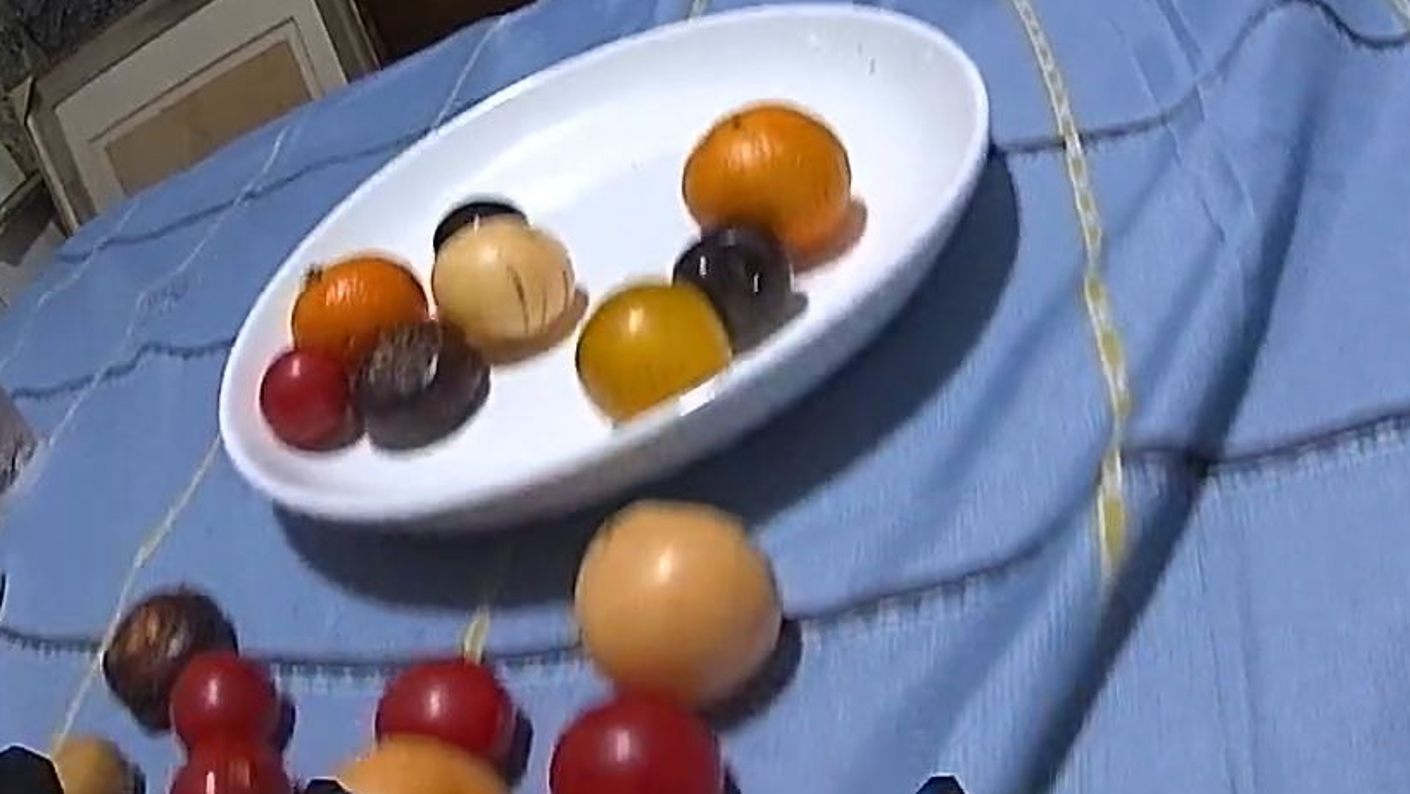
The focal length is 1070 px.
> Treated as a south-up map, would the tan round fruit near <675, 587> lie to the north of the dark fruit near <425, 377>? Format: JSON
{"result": "yes"}
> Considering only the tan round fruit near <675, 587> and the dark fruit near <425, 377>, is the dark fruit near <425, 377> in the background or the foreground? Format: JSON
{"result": "the background"}
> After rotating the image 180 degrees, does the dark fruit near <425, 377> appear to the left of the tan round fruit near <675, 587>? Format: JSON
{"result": "no"}
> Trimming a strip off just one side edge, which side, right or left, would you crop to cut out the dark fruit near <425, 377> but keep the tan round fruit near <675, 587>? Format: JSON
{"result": "left"}
